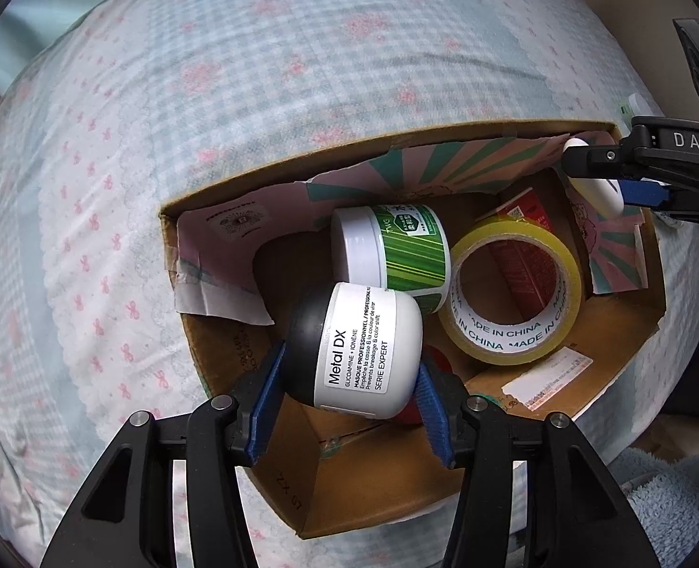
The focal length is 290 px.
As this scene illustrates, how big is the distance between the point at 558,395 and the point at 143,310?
0.991 feet

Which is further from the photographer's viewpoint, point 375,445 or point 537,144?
point 375,445

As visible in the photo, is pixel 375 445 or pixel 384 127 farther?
pixel 384 127

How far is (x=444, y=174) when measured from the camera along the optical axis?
163 mm

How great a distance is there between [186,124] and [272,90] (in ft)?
0.259

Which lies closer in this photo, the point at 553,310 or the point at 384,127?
the point at 553,310

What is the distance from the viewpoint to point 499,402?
0.516 ft

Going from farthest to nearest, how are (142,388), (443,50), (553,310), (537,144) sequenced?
(443,50) > (142,388) > (553,310) > (537,144)

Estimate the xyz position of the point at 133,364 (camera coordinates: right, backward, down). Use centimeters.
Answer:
(-18.0, -18.8, 6.9)

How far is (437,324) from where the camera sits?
0.204m

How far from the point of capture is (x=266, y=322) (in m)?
0.173

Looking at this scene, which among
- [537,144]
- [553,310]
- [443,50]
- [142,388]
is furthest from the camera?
[443,50]

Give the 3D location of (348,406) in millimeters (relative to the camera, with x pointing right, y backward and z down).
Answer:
(0, -89, 40)

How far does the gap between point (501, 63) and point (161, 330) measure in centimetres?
42.2

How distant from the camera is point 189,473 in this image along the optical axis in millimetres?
47

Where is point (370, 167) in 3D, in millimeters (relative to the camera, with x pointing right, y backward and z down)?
(10, -127, -54)

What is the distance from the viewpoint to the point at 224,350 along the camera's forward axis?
12.3 cm

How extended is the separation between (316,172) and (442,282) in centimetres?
8.3

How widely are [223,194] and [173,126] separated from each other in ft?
0.527

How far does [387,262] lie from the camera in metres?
0.139

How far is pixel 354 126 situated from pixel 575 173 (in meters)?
0.164

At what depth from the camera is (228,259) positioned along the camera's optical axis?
0.152 meters

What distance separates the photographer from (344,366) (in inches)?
3.30
